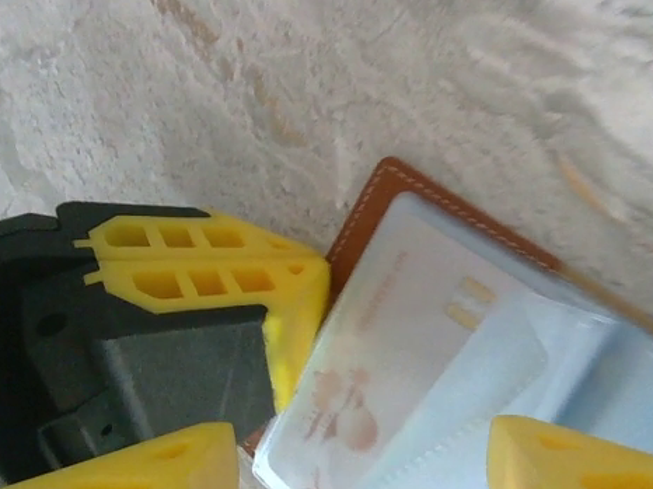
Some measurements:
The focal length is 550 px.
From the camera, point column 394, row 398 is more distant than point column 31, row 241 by 2.3 cm.
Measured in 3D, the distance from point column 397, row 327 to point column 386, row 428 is 2.8 cm.
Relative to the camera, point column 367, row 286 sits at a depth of 15.5 cm.
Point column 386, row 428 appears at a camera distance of 15.0 cm.
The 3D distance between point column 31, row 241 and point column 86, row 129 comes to 11.8 cm.
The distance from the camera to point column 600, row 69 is 12.9 cm.
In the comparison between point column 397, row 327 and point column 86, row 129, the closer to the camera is point column 397, row 327.
